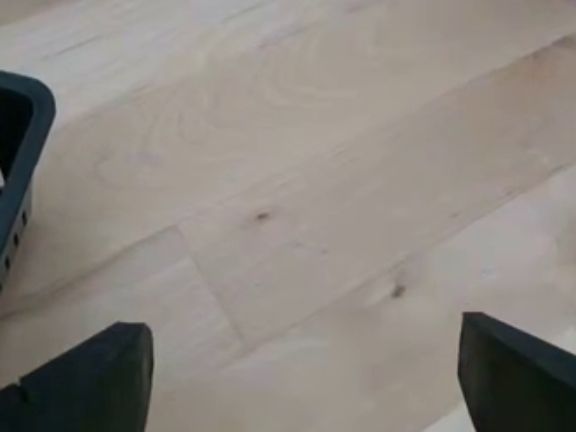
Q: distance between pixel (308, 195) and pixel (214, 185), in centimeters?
About 3.2 cm
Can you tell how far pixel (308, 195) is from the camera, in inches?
About 7.6 in
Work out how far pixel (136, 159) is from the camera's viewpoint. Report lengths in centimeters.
About 18.4 cm
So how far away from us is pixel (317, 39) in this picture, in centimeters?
About 21.7 cm
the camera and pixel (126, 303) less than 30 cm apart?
Yes
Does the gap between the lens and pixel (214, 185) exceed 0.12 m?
Yes
